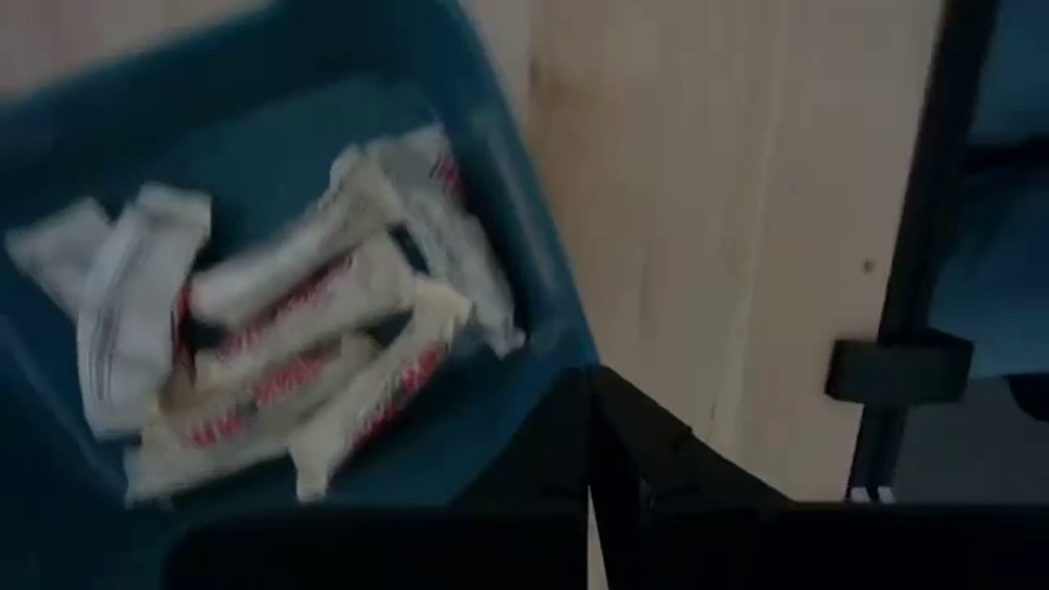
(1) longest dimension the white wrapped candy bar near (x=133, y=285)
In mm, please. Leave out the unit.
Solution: 90
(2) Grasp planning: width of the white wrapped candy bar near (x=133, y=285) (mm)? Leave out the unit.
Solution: 29
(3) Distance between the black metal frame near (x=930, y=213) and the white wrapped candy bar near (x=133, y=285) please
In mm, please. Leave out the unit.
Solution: 293
